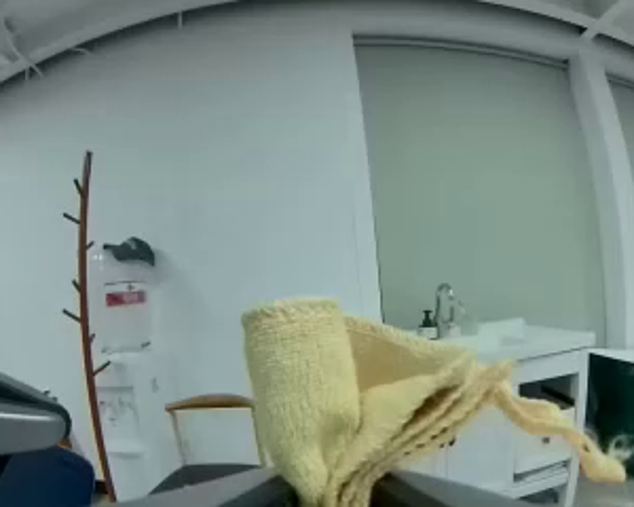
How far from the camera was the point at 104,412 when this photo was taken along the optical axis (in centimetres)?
114.4

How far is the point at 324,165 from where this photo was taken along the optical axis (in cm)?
160.5

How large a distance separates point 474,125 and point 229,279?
5.567 feet

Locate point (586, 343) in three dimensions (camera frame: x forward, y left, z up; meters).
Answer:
(0.980, -1.072, -0.319)

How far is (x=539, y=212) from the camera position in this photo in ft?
5.715

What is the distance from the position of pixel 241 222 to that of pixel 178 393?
0.907 metres

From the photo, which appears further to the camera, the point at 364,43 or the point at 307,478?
the point at 364,43

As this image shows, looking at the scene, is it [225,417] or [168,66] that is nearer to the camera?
[225,417]

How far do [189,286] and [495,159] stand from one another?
1.886 metres

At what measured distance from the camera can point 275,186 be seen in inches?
62.62

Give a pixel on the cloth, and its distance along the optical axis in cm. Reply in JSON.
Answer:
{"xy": [345, 391], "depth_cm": 9.0}

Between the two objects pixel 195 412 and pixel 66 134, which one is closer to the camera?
pixel 195 412

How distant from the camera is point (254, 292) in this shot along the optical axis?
59.28 inches

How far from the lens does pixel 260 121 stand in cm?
165.2

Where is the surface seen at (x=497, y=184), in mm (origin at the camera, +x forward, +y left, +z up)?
(1766, -1075, 446)

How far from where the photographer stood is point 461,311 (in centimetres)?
141.8

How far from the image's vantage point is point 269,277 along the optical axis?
4.975 feet

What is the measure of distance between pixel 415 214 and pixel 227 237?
100.3cm
